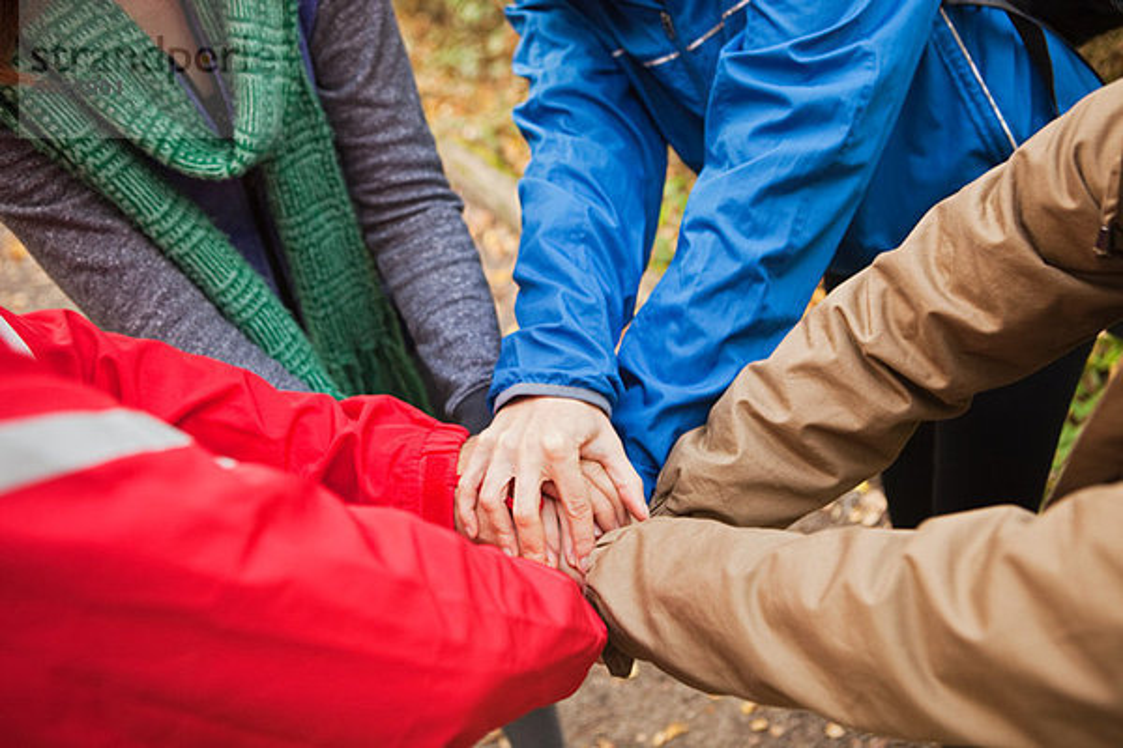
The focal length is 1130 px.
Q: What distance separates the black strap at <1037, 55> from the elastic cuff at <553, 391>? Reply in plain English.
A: The distance separating the black strap at <1037, 55> and the elastic cuff at <553, 391> is roughly 20 inches.
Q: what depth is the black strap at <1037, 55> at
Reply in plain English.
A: From the lens, the black strap at <1037, 55> is about 38 inches away.
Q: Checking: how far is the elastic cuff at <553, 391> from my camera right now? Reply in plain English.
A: In camera coordinates, the elastic cuff at <553, 391> has a depth of 38 inches.
